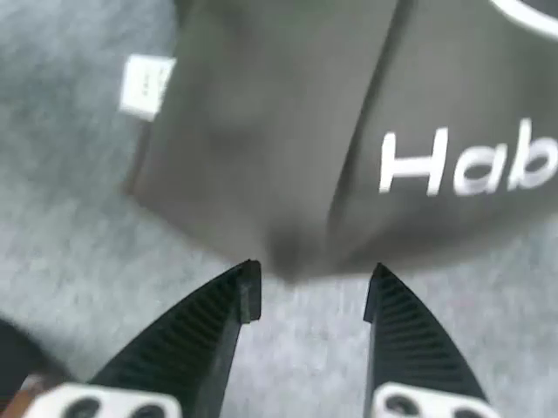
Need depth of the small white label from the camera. Approx. 14.2 centimeters.
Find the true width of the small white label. Approx. 1.6 centimeters.
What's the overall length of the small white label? Approx. 2.4 centimeters.
